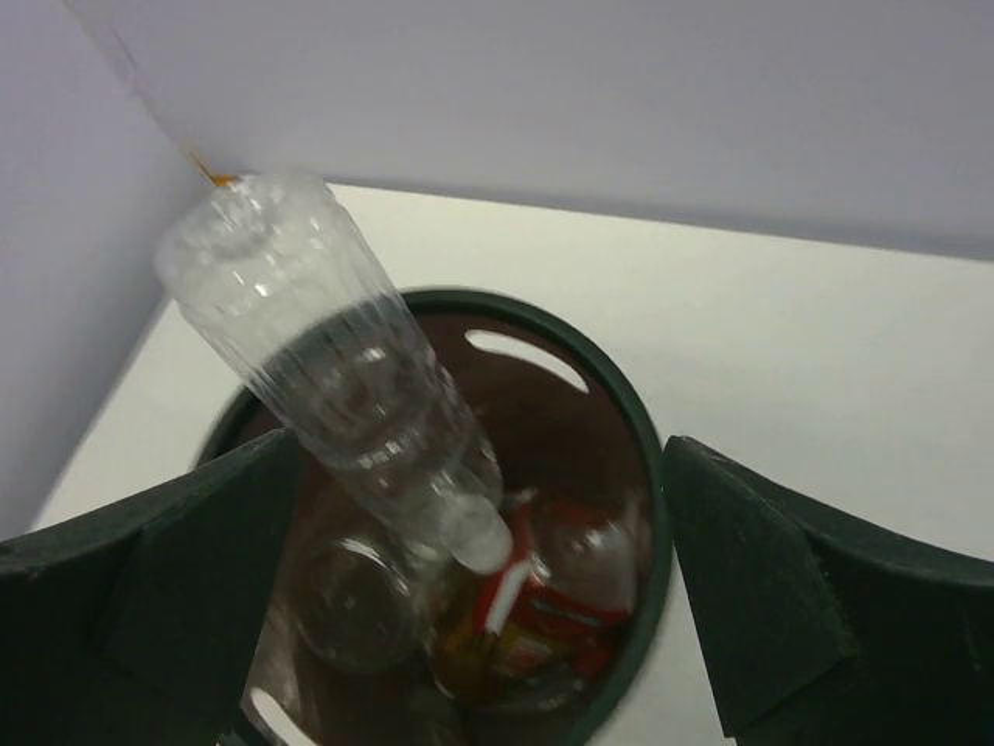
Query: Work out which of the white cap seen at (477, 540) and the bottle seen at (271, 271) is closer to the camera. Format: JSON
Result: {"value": "bottle"}
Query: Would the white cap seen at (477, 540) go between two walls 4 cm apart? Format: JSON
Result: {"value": true}
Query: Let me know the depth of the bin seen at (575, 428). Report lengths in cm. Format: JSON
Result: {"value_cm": 28.0}
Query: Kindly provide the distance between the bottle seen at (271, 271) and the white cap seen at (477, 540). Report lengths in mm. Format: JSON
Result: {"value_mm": 156}
